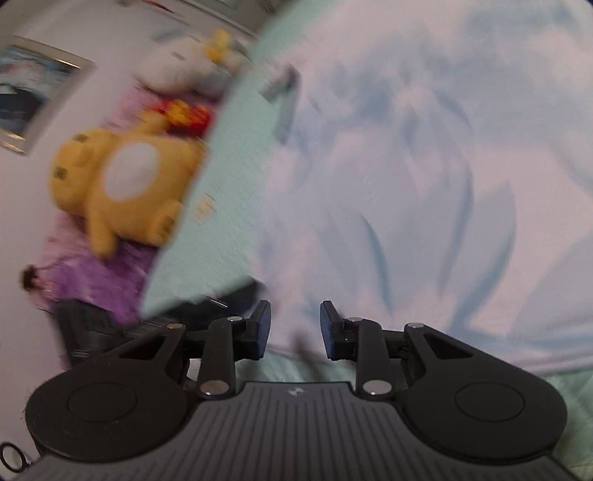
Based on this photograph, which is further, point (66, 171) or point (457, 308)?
point (66, 171)

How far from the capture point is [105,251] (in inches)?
29.60

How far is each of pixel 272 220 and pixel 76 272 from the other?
3.074 ft

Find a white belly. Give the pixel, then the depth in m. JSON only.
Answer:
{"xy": [126, 185], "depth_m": 0.755}

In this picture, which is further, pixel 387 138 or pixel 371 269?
pixel 387 138

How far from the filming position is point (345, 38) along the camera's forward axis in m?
0.334

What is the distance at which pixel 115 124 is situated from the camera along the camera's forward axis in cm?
103.4

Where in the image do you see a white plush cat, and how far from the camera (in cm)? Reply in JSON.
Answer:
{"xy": [185, 74], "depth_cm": 108.1}

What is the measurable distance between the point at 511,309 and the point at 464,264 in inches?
1.32

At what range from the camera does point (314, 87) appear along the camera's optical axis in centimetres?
35.3

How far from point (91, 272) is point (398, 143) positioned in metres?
1.029

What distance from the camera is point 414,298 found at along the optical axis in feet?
0.432

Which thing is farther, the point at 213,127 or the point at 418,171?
the point at 213,127

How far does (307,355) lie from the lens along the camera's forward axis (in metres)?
0.182

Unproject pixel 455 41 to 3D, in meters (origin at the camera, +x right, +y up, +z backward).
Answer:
(0.128, 0.165, -0.154)

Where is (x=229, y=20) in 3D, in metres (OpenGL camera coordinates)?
(-0.623, 2.021, -1.849)

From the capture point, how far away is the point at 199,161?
86.1cm

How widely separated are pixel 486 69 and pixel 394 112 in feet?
0.280

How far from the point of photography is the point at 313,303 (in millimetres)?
197
